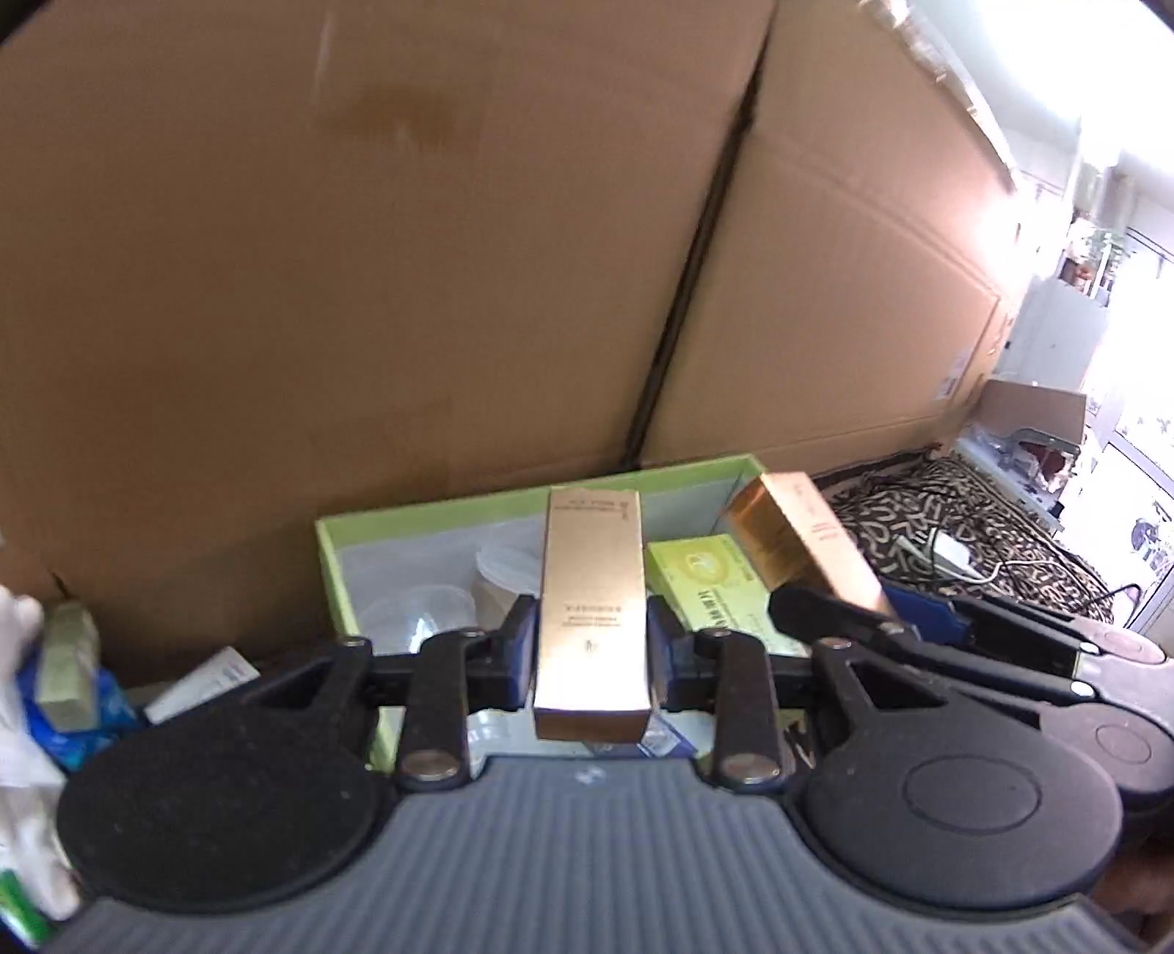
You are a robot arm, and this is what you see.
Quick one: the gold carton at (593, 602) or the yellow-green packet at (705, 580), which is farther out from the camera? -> The yellow-green packet.
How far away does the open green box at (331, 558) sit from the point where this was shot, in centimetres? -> 21.5 centimetres.
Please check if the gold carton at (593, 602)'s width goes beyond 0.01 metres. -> Yes.
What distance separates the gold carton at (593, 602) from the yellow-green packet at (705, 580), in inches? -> 8.5 inches.
